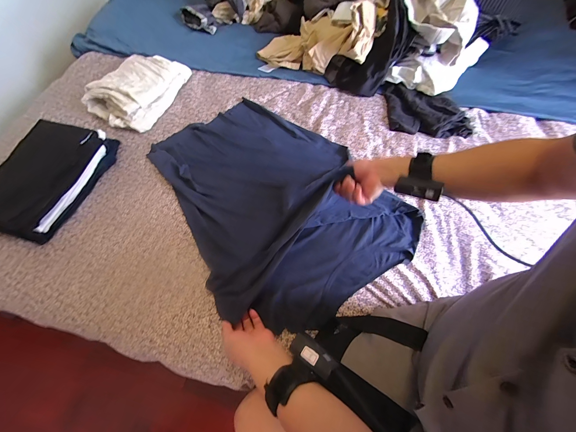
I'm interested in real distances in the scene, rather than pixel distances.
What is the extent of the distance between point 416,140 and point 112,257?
0.819 m

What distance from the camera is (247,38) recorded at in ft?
2.808

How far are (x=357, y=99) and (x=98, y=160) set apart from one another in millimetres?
749

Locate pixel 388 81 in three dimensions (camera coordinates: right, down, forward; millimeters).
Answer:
(303, -406, 736)

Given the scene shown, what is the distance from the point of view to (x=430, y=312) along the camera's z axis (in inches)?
16.29

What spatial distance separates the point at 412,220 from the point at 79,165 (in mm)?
802

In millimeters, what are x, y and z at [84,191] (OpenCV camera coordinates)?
(-513, -61, 615)

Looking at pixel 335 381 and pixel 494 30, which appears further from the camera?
pixel 494 30

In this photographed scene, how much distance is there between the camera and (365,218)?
57.3 centimetres

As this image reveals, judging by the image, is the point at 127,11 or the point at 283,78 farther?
the point at 127,11

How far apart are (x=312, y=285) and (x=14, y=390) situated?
109.7 centimetres

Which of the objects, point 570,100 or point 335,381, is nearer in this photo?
point 335,381

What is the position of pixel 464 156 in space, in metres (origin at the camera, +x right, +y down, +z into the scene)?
(0.282, -0.095, 0.389)

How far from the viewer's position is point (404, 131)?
0.690m

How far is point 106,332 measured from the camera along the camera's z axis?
0.506 meters

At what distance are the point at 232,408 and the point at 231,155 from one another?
0.903 m

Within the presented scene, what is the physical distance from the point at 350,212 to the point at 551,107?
26.95 inches

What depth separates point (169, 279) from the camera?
0.526 meters

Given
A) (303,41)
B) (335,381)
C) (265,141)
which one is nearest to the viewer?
(335,381)

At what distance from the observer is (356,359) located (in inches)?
15.62

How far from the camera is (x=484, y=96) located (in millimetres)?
717

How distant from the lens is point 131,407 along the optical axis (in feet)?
2.919

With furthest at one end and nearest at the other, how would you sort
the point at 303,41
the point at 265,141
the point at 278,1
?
the point at 278,1, the point at 303,41, the point at 265,141
